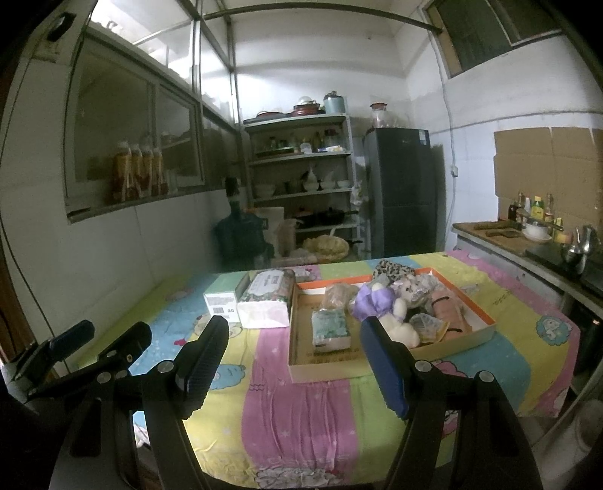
> What's the camera depth reading for pixel (127, 103)?
Around 0.5 meters.
> In this picture, how far from the camera is pixel (375, 414)?
Around 0.2 meters.
> Need depth of pixel (477, 209) from the camera.
Around 1.5 meters.
> Let me know the depth of pixel (176, 95).
Around 0.9 meters.
> Need depth of pixel (391, 227) from the camera.
Around 2.0 meters.
> From where this photo was taken, how far away is pixel (337, 181)?
Around 2.1 meters.
